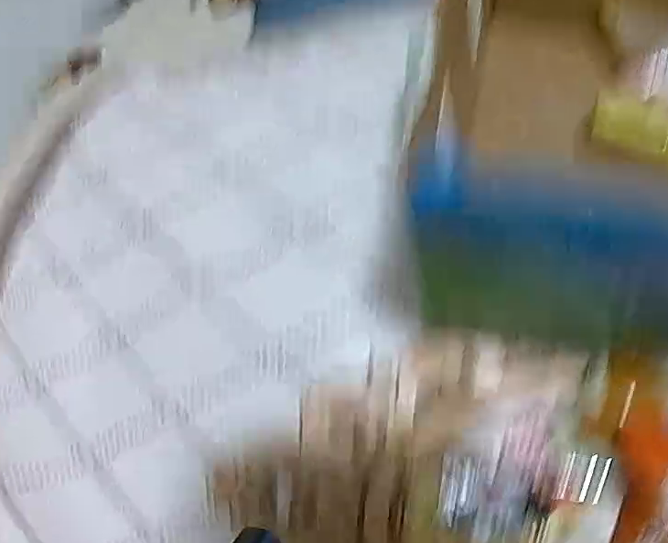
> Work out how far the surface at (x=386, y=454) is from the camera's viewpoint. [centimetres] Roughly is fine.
23 centimetres.
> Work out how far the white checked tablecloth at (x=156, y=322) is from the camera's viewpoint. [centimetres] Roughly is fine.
28 centimetres.
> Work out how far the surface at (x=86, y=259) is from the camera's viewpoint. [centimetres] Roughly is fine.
31 centimetres.
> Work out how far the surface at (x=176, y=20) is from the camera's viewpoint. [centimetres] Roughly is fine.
96 centimetres.
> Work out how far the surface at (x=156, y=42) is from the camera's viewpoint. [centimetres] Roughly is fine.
94 centimetres.
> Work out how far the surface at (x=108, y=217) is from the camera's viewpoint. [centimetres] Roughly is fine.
32 centimetres.
